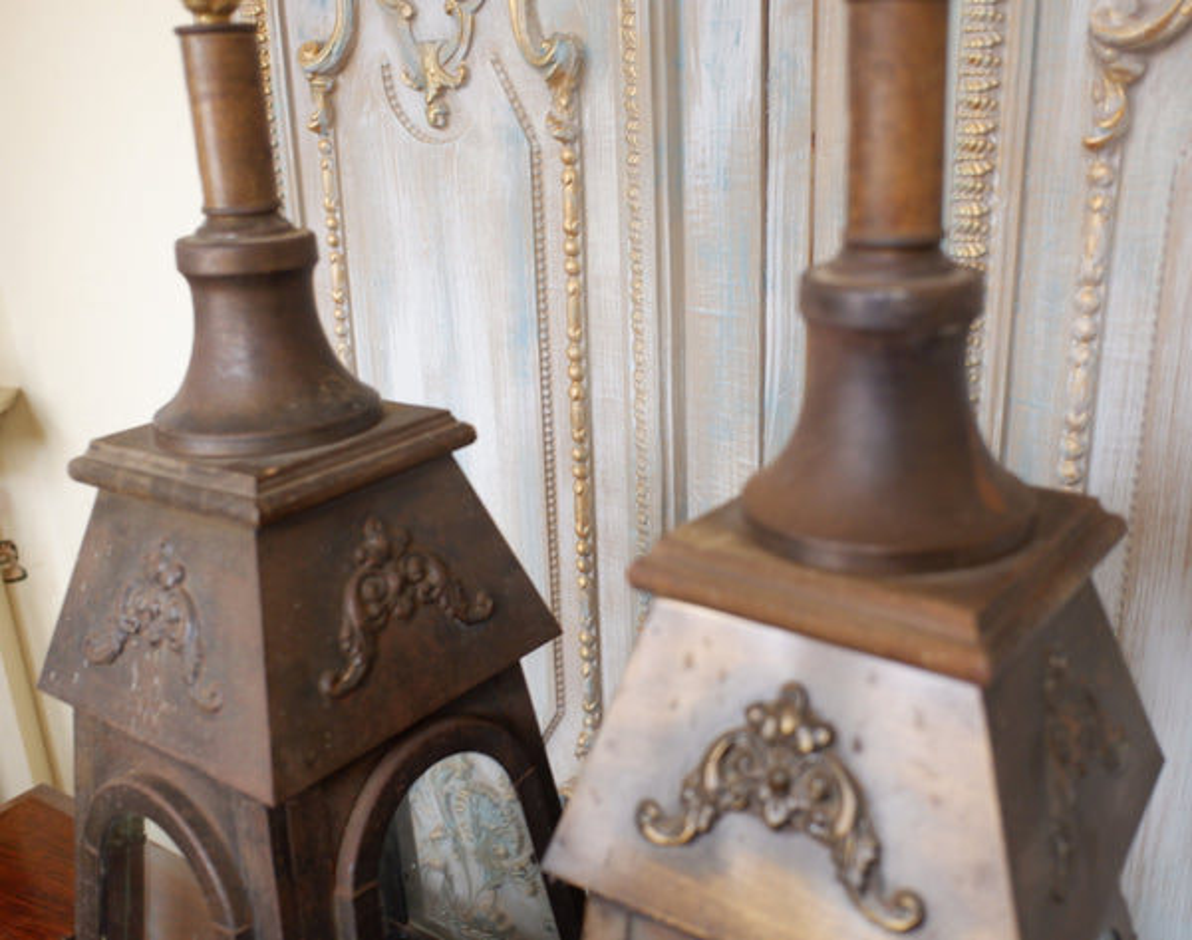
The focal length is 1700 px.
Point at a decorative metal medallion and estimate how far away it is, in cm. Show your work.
Position in the image: (789, 799)
Endpoints: (710, 748), (924, 909)
Size in the image = √((924 − 710)² + (909 − 748)²) = 268 px
Physical size ≈ 9.0 cm
Depth = focal length × physical size / size in the image = 1700 × 9.0 / 268 = 57.1 cm
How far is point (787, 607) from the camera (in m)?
0.571
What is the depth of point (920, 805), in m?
0.555
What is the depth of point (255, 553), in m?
0.670
